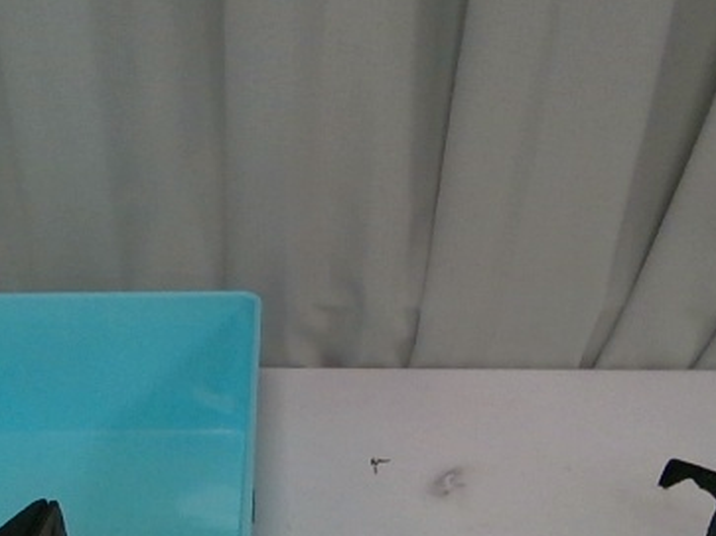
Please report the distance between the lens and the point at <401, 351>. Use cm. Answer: Around 58.7 cm.
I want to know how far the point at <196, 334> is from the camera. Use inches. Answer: Approximately 18.9 in.
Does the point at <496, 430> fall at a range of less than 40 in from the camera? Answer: yes
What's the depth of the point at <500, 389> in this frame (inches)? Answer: 23.1 in.
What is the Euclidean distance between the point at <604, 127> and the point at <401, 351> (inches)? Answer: My estimate is 8.2 in.
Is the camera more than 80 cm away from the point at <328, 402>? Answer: no
